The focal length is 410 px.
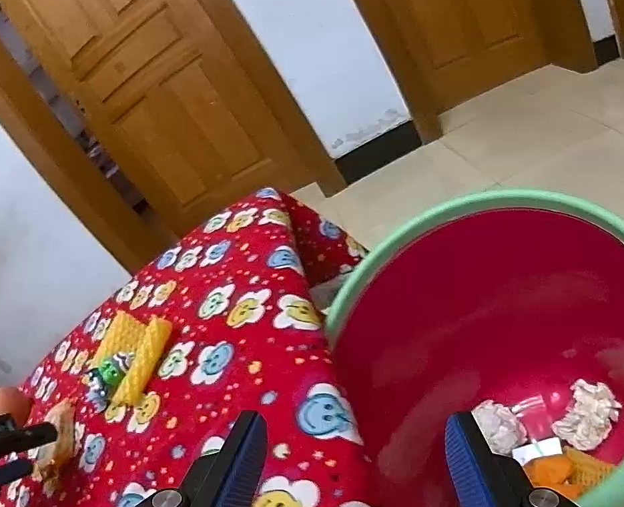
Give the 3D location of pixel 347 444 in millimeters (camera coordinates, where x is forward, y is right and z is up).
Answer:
(178, 15, -89)

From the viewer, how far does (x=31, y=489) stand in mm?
294

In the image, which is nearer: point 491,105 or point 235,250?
point 235,250

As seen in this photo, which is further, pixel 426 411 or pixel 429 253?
pixel 426 411

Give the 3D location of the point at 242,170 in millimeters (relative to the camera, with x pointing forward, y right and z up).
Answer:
(1804, -312, 374)

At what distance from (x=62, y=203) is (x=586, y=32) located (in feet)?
7.649

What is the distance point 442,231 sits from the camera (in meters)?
0.298

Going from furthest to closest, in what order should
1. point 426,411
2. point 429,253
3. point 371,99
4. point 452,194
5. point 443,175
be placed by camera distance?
point 371,99
point 443,175
point 452,194
point 426,411
point 429,253

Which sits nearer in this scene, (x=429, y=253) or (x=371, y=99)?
(x=429, y=253)

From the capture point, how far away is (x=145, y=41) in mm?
1453

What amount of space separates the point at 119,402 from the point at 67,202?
4.860 feet

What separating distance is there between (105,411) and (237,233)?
21.4 centimetres

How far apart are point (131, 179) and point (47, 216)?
1.594ft

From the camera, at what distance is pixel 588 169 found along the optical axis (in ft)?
3.323

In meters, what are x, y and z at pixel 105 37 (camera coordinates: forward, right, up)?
(1.427, -0.892, 0.946)

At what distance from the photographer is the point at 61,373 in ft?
1.444

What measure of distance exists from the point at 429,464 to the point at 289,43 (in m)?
1.375

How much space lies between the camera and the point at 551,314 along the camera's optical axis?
0.306 meters

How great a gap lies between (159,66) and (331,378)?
1696mm

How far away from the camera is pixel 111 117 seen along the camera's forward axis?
1658mm

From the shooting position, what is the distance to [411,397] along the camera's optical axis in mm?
348

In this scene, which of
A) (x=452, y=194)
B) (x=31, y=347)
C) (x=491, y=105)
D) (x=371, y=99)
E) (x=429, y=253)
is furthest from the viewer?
(x=31, y=347)

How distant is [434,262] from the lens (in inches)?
12.23
